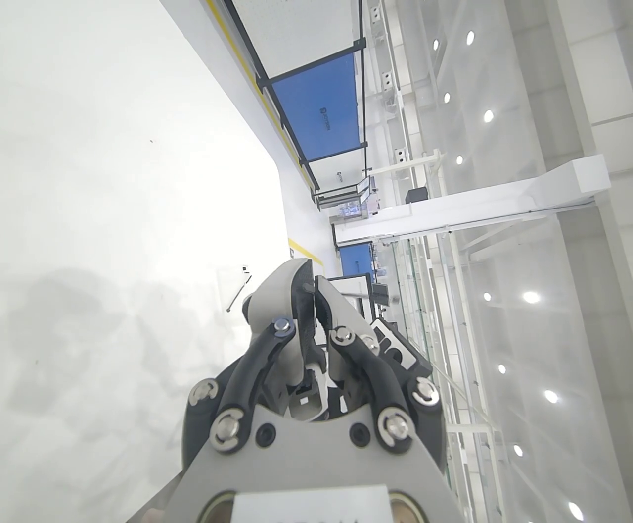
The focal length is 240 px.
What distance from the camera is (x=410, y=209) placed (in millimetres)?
3303

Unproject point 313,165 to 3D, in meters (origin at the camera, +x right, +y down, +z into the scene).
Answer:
(0.016, -1.603, 3.203)

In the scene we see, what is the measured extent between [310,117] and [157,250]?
278.6 cm

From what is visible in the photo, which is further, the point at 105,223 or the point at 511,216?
the point at 511,216

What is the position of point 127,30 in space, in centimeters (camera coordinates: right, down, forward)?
(-20.6, -27.2, 23.6)

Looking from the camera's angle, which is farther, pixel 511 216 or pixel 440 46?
pixel 440 46

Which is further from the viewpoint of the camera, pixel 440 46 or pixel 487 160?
pixel 440 46

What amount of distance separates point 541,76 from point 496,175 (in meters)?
1.253

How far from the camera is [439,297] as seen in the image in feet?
15.092

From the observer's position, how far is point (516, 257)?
11.598 ft

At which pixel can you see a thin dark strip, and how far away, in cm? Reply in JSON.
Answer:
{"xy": [238, 292], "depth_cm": 37.5}

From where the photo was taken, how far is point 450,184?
169.59 inches

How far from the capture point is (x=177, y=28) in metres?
0.314

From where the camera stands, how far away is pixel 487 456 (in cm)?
431.4

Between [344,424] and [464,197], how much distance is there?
12.333 feet

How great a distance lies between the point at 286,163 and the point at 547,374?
4574 mm

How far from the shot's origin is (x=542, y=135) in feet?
9.382

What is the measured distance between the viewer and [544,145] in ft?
9.391
